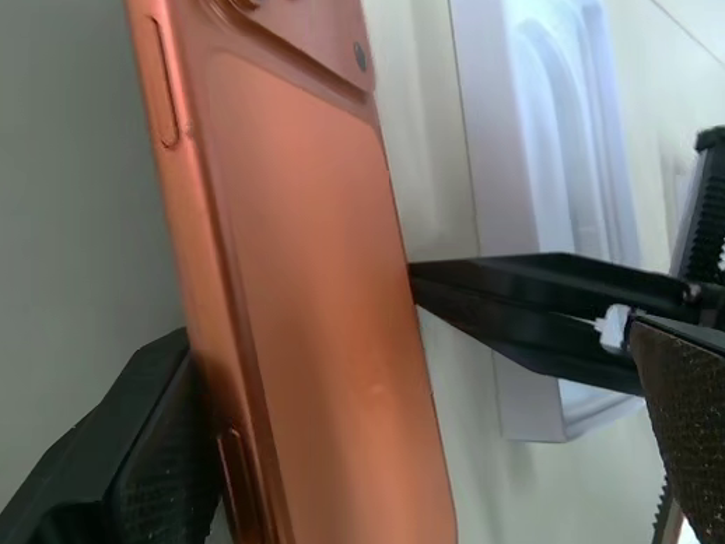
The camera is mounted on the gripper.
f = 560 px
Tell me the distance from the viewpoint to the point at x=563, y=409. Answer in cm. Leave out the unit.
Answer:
16.5
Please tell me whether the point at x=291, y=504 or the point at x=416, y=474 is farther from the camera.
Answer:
point at x=416, y=474
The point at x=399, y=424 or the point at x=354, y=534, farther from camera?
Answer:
point at x=399, y=424
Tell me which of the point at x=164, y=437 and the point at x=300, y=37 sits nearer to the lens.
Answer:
point at x=164, y=437
